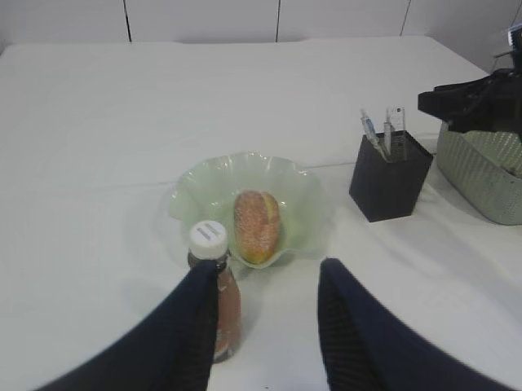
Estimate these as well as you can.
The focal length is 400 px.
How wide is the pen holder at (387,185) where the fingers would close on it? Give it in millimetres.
95
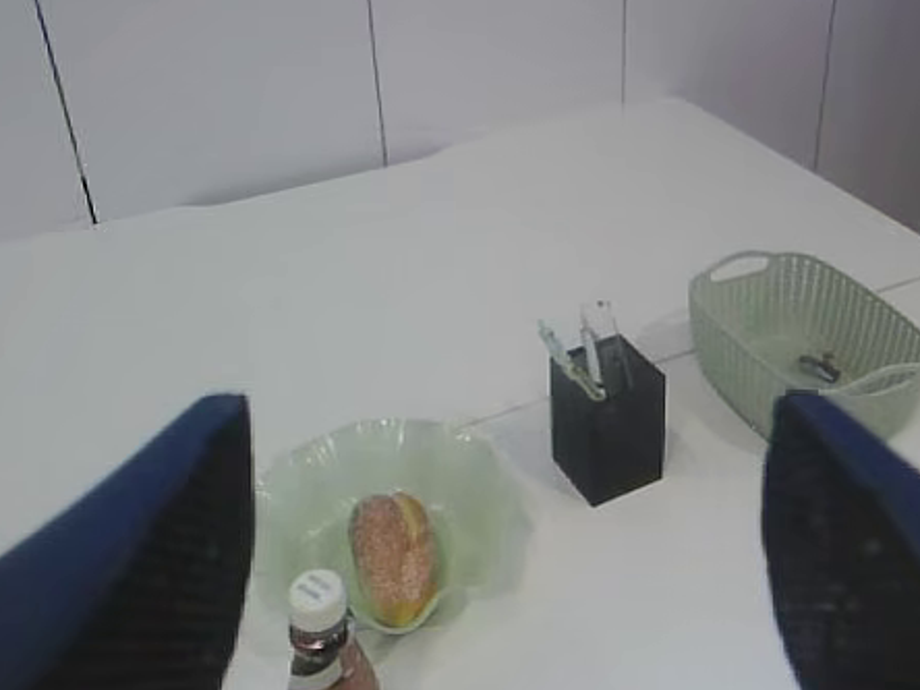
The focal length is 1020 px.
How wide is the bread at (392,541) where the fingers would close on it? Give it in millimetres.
57
